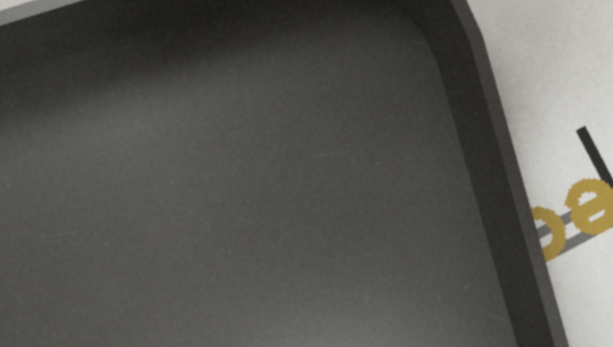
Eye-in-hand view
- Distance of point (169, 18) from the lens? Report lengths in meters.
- around 0.210 meters
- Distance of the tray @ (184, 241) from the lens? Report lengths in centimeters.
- around 21.8 centimeters
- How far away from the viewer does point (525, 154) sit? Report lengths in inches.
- around 8.5 inches
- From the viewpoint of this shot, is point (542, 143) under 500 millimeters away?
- yes
